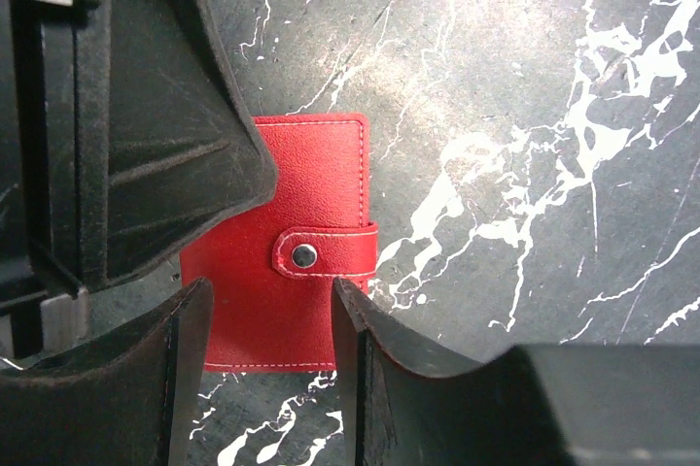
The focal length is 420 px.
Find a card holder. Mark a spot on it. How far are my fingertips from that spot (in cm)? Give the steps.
Where the fingertips would meet: pixel (269, 287), depth: about 14.9 cm
Card holder: pixel (310, 217), depth: about 16.1 cm
Ahead = object depth - fingertip depth = 16.1 - 14.9 = 1.2 cm
Right of the fingertips: about 1.5 cm
Down from the fingertips: about -2.5 cm
Distance = sqrt(ahead^2 + right^2 + down^2) = sqrt(1.2^2 + 1.5^2 + (-2.5)^2) = 3.2 cm
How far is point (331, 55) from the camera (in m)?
0.165
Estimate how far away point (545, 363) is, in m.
0.033
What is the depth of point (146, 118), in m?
0.092
